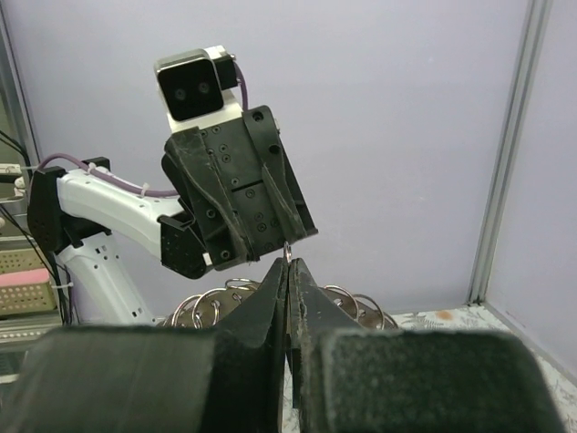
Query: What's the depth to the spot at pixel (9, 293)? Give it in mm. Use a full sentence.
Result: The camera is separated from the spot at pixel (9, 293) by 855 mm.
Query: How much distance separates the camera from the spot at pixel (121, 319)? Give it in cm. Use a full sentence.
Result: The estimated depth of the spot at pixel (121, 319) from the camera is 49.9 cm.
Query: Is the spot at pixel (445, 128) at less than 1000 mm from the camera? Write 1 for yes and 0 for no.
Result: 1
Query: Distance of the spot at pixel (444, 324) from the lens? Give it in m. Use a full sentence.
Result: From where the picture was taken, the spot at pixel (444, 324) is about 0.825 m away.
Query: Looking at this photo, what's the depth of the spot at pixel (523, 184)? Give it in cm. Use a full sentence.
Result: The spot at pixel (523, 184) lies at roughly 79.7 cm from the camera.
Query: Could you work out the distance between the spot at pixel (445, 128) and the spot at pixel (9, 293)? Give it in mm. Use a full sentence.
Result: Measured in 3D, the distance from the spot at pixel (445, 128) to the spot at pixel (9, 293) is 1098 mm.
